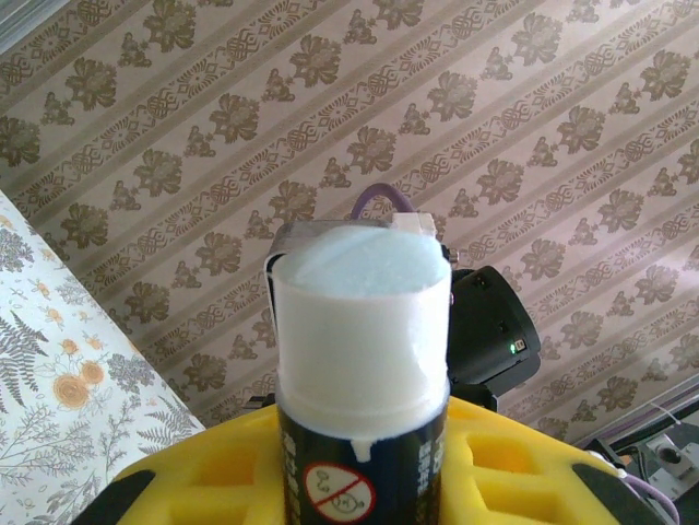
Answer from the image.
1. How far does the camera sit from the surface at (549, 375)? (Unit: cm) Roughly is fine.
approximately 70 centimetres
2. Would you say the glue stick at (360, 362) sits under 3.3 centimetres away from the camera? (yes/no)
no
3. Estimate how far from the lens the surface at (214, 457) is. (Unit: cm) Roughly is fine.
approximately 7 centimetres
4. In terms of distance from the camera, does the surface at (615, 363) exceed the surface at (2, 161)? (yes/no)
yes
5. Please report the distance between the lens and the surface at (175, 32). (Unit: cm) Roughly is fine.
approximately 56 centimetres
